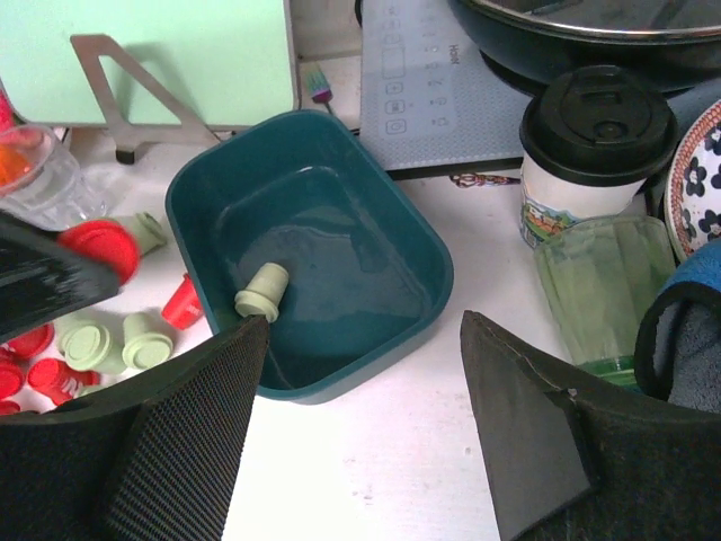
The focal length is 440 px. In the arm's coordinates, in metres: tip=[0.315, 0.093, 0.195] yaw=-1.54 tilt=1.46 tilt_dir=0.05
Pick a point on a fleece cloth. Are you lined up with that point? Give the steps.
Fleece cloth: pixel (677, 357)
Spot straight below the gripper: (407, 446)
Offset right in the image ≈ 0.146 m
Offset up in the image ≈ 0.018 m
Image right, in the arm's axes = (cos(yaw), sin(yaw)) = (cos(-1.54), sin(-1.54)) = (0.031, -1.000)
Image up, in the arm's axes = (-sin(yaw), cos(yaw)) = (1.000, 0.031)
Move = offset right × image right + offset up × image up = 0.146 × (0.031, -1.000) + 0.018 × (1.000, 0.031) = (0.023, -0.145) m
Target = tip + move = (0.315, 0.093) + (0.023, -0.145) = (0.338, -0.052) m
Length of the move = √(0.023² + (-0.145)²) = 0.147 m
Lined up (within 0.02 m)? 0.147 ≥ 0.02, so no
